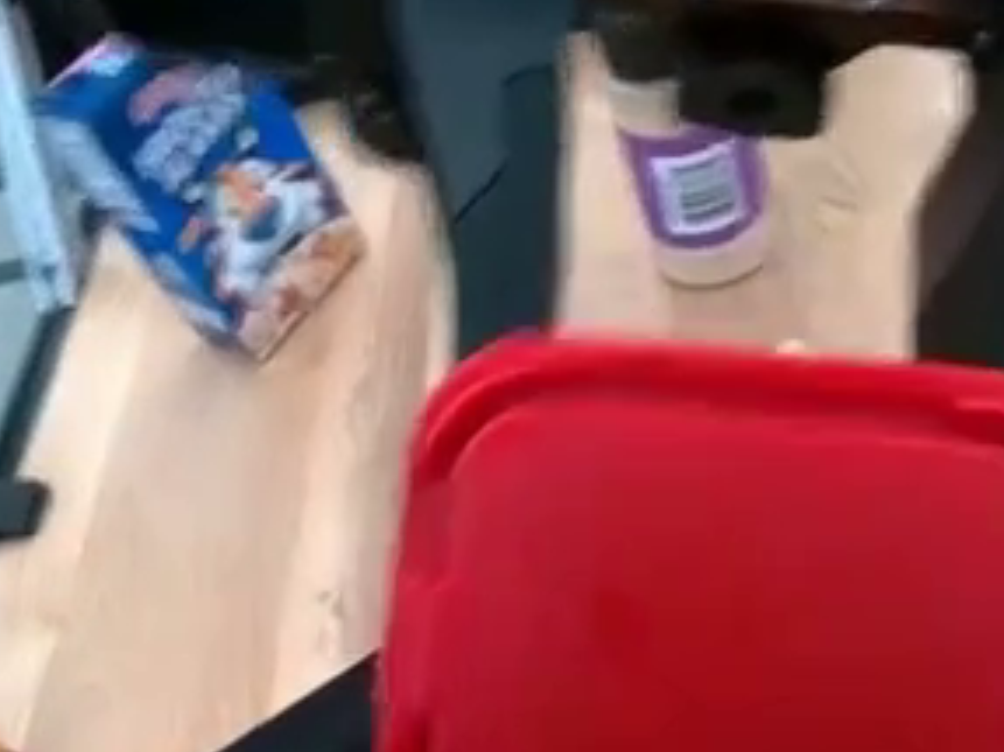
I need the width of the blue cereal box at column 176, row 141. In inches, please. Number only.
3.0

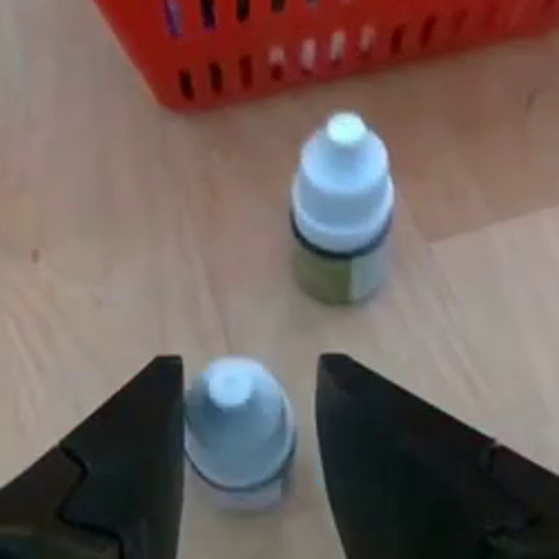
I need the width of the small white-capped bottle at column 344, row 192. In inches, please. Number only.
0.7

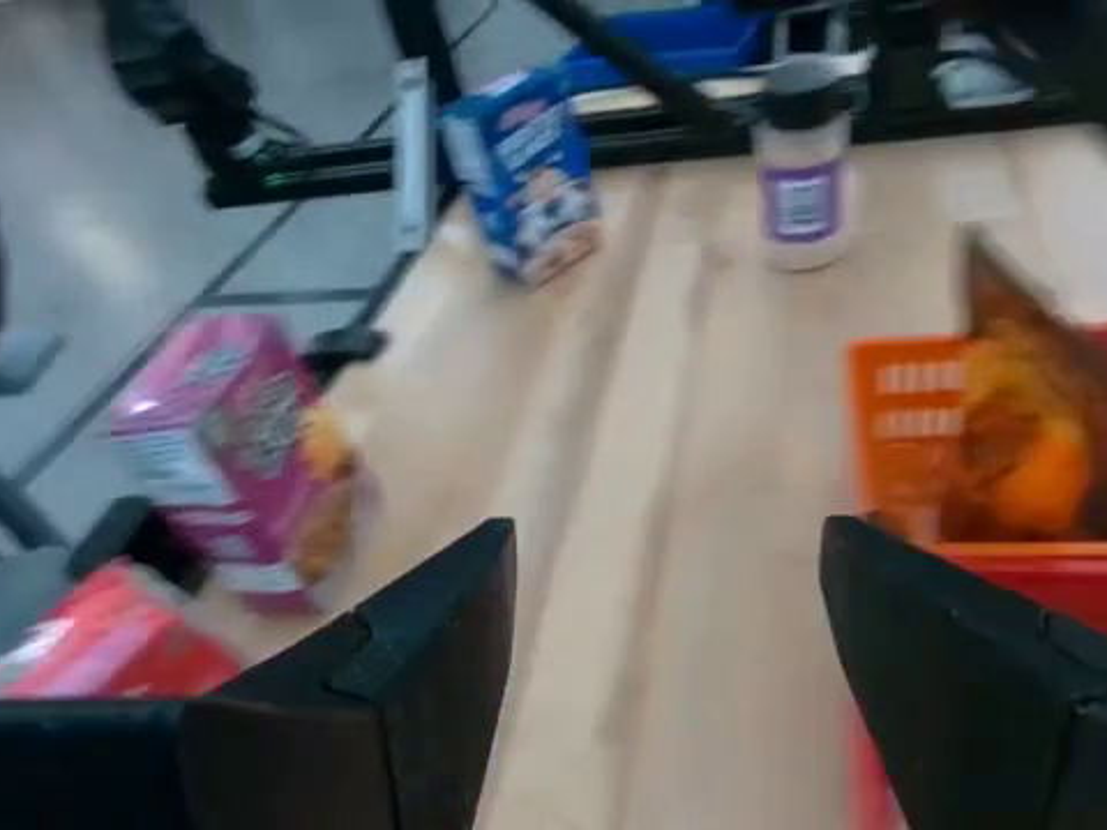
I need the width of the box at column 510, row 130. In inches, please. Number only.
3.2

